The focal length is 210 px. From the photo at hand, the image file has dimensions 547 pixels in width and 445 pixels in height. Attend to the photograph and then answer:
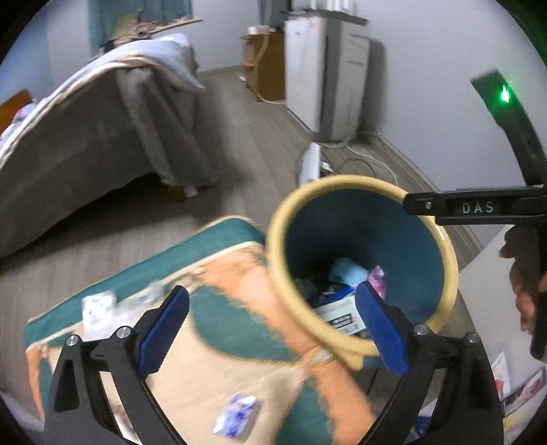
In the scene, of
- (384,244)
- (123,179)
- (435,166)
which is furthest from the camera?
(435,166)

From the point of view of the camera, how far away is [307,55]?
661 millimetres

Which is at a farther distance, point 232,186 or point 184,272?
point 232,186

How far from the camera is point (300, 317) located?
0.606 ft

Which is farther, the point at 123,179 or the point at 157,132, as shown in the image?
the point at 123,179

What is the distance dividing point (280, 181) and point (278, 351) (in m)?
0.604

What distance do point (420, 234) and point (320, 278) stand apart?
9.35 inches

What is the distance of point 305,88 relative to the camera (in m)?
0.793

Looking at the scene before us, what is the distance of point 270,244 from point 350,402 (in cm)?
19.5

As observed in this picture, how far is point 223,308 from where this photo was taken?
0.711 feet

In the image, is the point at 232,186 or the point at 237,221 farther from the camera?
the point at 232,186

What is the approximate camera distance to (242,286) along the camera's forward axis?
23.2cm

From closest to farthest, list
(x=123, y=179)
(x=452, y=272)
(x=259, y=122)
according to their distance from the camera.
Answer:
(x=452, y=272)
(x=123, y=179)
(x=259, y=122)

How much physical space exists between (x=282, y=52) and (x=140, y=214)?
1233mm

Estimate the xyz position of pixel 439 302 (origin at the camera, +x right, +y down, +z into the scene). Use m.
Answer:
(0.203, 0.096, 0.188)

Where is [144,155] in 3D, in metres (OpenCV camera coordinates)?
(-0.359, -0.190, 0.498)

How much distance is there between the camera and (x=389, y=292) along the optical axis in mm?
361

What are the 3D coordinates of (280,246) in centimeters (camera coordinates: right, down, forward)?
(0.8, 2.6, 23.7)

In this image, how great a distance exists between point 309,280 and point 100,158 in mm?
656

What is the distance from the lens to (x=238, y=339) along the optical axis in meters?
0.194

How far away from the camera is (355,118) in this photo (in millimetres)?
843

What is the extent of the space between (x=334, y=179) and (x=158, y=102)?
454mm

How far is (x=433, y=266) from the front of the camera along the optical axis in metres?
0.245
